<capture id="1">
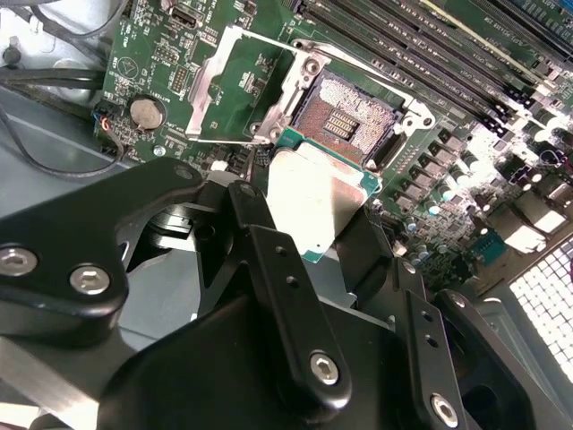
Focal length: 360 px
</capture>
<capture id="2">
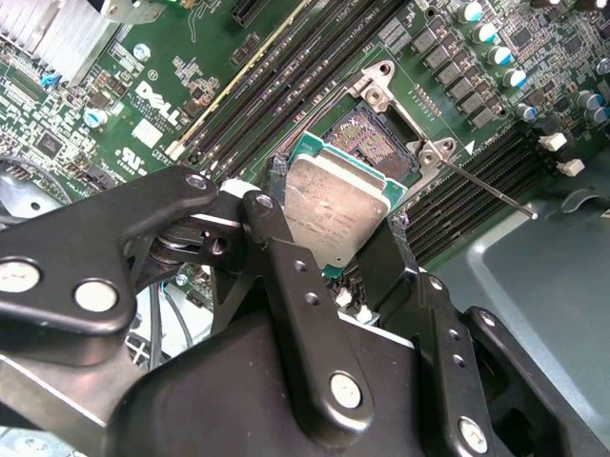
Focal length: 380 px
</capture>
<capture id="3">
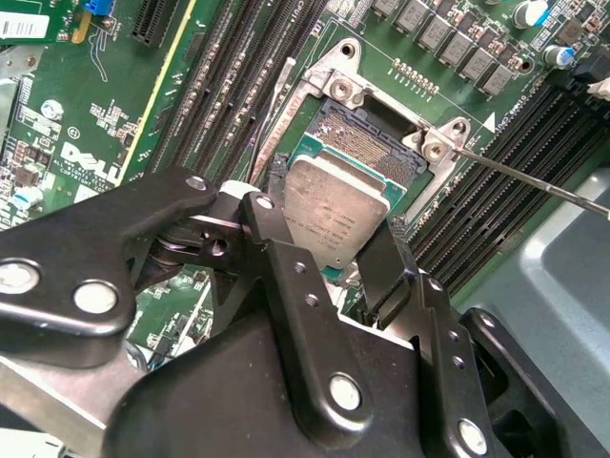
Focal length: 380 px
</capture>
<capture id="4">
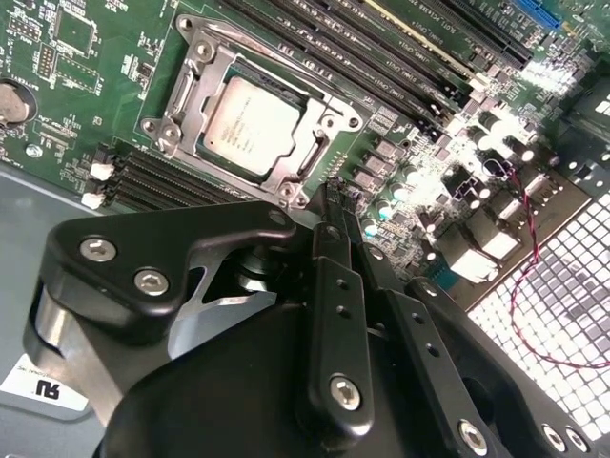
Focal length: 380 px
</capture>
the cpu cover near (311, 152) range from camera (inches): 8.1
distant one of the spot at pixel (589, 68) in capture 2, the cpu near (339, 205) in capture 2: spot at pixel (589, 68) in capture 2
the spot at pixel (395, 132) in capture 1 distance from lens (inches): 8.9
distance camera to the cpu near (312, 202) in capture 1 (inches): 5.9
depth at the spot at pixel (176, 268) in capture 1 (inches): 7.9
